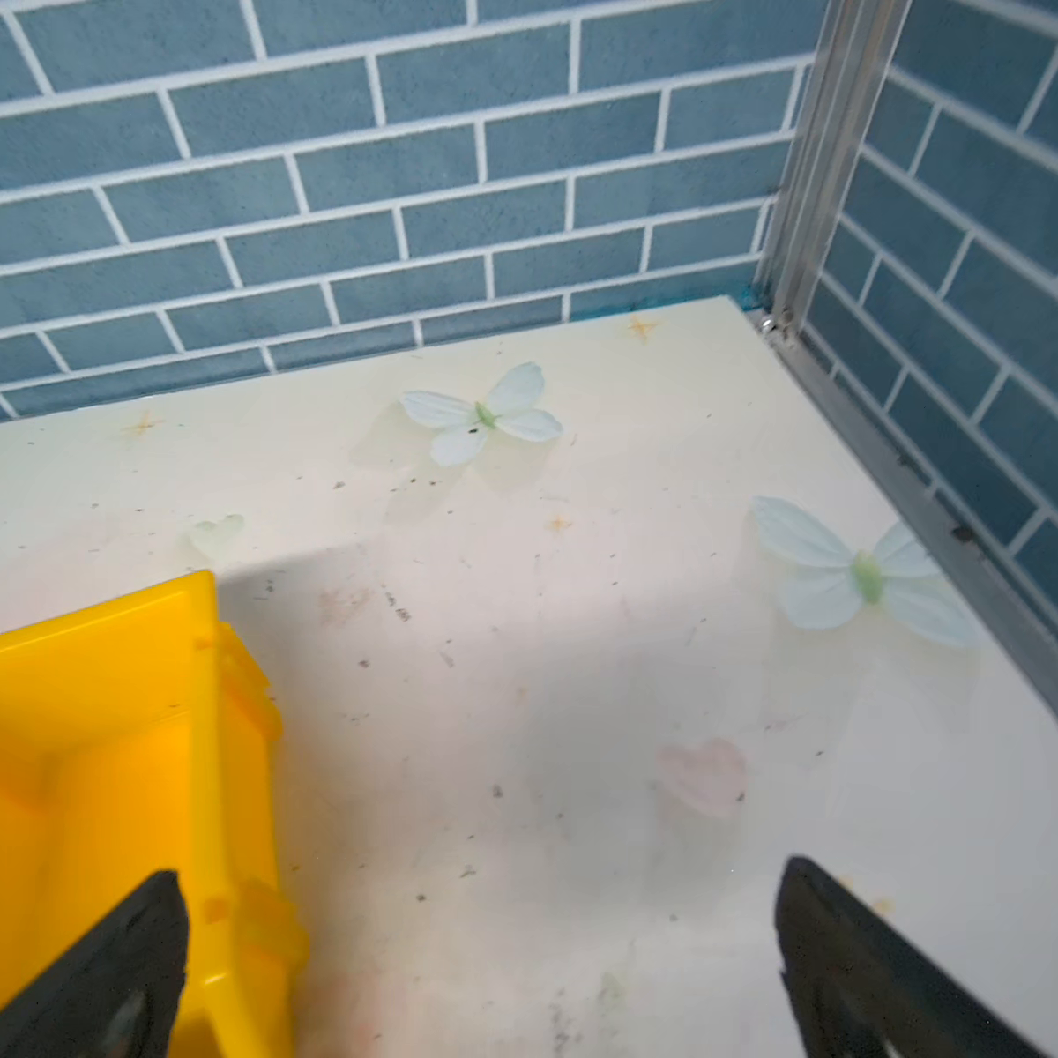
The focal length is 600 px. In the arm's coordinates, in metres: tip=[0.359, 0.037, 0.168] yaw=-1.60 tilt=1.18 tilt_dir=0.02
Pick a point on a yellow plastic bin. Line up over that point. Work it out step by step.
Yellow plastic bin: pixel (73, 751)
Where the gripper would land: (512, 994)
Offset right in the picture ≈ -0.199 m
Offset up in the picture ≈ 0.089 m
Picture right, in the arm's axes = (cos(yaw), sin(yaw)) = (cos(-1.60), sin(-1.60)) = (-0.029, -1.000)
Picture up, in the arm's axes = (-sin(yaw), cos(yaw)) = (1.000, -0.029)
Move = offset right * picture right + offset up * picture up = -0.199 * (-0.029, -1.000) + 0.089 * (1.000, -0.029) = (0.095, 0.196) m
Goal = tip + move = (0.359, 0.037) + (0.095, 0.196) = (0.454, 0.233) m
Distance to move = sqrt(0.095^2 + 0.196^2) = 0.218 m
Lined up before the move (within 0.02 m)? 0.218 >= 0.02, so no
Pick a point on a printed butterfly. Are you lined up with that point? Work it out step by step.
Printed butterfly: pixel (508, 409)
Where the gripper would land: (512, 994)
Offset right in the picture ≈ 0.017 m
Offset up in the picture ≈ 0.309 m
Picture right, in the arm's axes = (cos(yaw), sin(yaw)) = (cos(-1.60), sin(-1.60)) = (-0.029, -1.000)
Picture up, in the arm's axes = (-sin(yaw), cos(yaw)) = (1.000, -0.029)
Move = offset right * picture right + offset up * picture up = 0.017 * (-0.029, -1.000) + 0.309 * (1.000, -0.029) = (0.309, -0.026) m
Goal = tip + move = (0.359, 0.037) + (0.309, -0.026) = (0.668, 0.011) m
Distance to move = sqrt(0.309^2 + (-0.026)^2) = 0.310 m
Lined up (within 0.02 m)? 0.310 >= 0.02, so no
